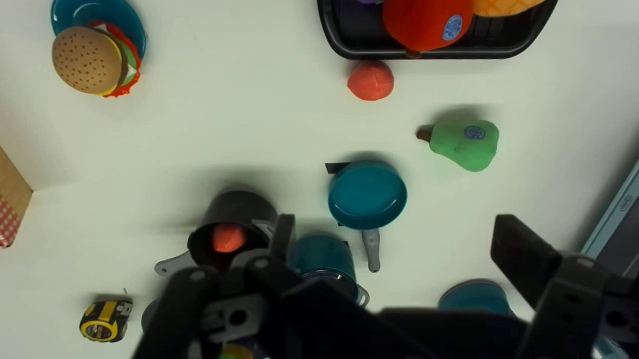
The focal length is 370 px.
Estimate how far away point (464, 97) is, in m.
0.474
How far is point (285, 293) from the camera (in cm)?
9.4
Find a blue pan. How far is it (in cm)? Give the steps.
Position in the image: (368, 195)
Edge pixels: (349, 227), (406, 188)
Span in the image = sqrt((406 - 349)**2 + (227 - 188)**2) = 69 px
Real span ~ 10.4 cm
Distance from the camera = focal length * real span / span in the image = 370 * 10.4 / 69 = 55.8 cm
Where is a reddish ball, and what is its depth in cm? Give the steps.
Position in the image: (228, 238)
Edge pixels: (212, 238), (246, 238)
Span in the image = 246 - 212 = 34 px
Real span ~ 4.8 cm
Distance from the camera = focal length * real span / span in the image = 370 * 4.8 / 34 = 52.2 cm
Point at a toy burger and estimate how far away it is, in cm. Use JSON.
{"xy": [87, 60], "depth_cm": 37.2}
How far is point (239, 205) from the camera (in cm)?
49.0
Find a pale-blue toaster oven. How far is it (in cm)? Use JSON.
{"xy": [611, 220], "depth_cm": 53.1}
